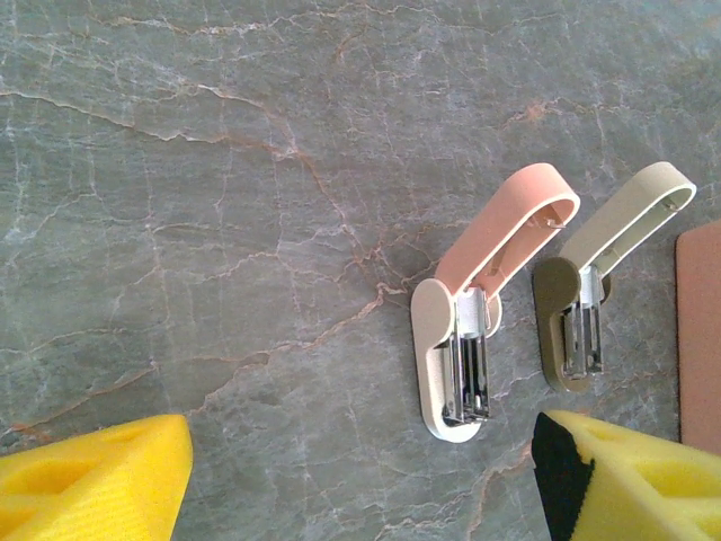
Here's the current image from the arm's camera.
Question: Given the spot at pixel (450, 26) and the spot at pixel (469, 470), return the one farther from the camera.
Answer: The spot at pixel (450, 26).

Question: Distance, the spot at pixel (354, 401) to the spot at pixel (621, 83)?
Answer: 29 centimetres.

Question: What depth would a depth sensor at the camera report for the spot at pixel (366, 222)?
Answer: 19 centimetres.

Question: Which is further off, the spot at pixel (701, 131) or the spot at pixel (265, 49)?
Answer: The spot at pixel (701, 131).

Question: Work out how far the spot at pixel (621, 83) is from the camera's viewpoint.
Answer: 30 centimetres.

Question: what is distance between the spot at pixel (265, 49) and the spot at pixel (366, 222)
Answer: 8 centimetres.

Question: At what distance from the camera does the spot at pixel (354, 401) appear?
Answer: 17 centimetres.

